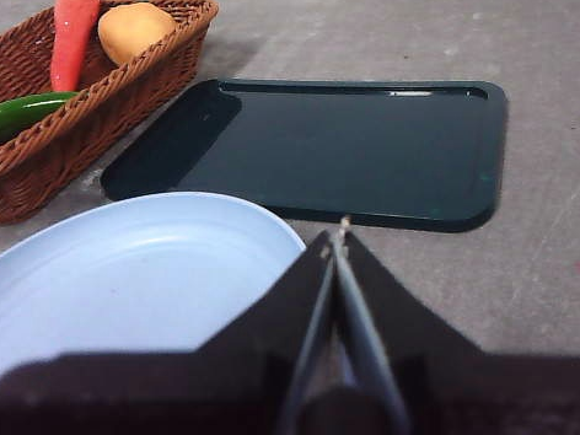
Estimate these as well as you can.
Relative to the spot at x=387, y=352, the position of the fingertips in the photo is higher.
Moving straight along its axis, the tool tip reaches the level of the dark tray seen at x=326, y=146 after 250mm.
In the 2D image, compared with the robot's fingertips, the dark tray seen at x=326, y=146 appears higher.
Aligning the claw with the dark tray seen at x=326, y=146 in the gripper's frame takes 7mm left and 72mm down.
